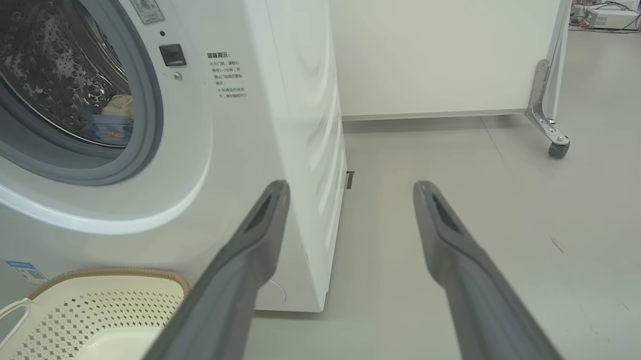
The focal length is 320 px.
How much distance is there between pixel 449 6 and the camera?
2.680 ft

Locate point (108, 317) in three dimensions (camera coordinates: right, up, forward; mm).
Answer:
(-383, -249, 582)

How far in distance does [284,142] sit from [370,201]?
0.500 m

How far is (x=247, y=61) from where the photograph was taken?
0.308 meters

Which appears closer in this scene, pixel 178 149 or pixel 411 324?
pixel 178 149

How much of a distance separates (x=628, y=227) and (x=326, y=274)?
666 mm

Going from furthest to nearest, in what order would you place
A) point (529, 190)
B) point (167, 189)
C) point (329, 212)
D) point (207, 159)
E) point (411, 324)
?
1. point (529, 190)
2. point (329, 212)
3. point (411, 324)
4. point (167, 189)
5. point (207, 159)

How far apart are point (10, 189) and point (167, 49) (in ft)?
1.271

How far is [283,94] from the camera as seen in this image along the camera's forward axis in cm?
36.5

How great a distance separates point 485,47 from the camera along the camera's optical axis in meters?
0.863

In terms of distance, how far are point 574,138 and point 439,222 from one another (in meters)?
1.129

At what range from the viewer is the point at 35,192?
1.606ft

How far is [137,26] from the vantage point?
0.321 m

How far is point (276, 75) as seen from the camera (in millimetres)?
343

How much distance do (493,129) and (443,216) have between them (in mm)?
1098

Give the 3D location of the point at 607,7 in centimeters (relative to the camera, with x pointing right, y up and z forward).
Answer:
(188.1, 113.9, 192.4)

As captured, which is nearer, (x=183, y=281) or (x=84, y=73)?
(x=183, y=281)

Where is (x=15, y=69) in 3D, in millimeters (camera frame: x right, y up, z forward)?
(-505, 183, 535)

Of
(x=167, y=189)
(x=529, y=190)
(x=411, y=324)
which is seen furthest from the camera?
(x=529, y=190)

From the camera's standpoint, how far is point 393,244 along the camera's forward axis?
27.46 inches

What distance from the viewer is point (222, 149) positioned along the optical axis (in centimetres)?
37.0

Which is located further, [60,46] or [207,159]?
[60,46]

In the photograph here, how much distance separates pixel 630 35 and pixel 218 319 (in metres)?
2.646
